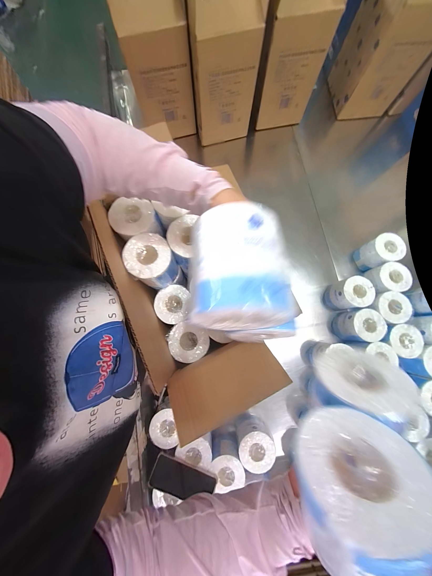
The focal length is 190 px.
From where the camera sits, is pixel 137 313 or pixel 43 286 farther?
pixel 137 313

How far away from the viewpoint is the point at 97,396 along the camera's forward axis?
21.5 cm

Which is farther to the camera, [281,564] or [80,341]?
[281,564]

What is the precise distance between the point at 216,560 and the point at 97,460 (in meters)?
0.181

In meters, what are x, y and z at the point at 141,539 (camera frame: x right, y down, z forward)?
(-0.089, 0.302, 0.234)

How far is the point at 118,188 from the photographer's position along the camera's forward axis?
0.288 m

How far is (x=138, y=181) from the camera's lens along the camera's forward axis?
10.85 inches

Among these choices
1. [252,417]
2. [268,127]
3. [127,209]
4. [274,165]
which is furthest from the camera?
[274,165]

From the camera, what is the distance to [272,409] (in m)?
0.637

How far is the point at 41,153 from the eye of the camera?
17.6cm

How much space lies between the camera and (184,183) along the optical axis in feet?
0.870

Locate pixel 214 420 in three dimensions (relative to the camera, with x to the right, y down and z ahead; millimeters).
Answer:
(-3, 199, 293)

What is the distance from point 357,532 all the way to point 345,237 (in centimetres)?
84.1

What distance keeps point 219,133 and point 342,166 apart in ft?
2.371

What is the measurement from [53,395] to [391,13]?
1248 millimetres

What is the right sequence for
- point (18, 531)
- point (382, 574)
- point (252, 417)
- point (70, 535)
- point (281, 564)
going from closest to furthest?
1. point (382, 574)
2. point (18, 531)
3. point (70, 535)
4. point (281, 564)
5. point (252, 417)

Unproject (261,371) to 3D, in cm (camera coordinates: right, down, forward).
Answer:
(7.6, 13.9, 32.2)

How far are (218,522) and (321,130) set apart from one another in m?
1.406

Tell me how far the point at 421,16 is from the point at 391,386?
107.1cm

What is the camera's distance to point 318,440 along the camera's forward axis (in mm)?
184

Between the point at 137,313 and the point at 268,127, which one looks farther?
the point at 268,127

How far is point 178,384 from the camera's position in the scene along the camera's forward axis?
1.150 ft

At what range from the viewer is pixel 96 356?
8.05 inches
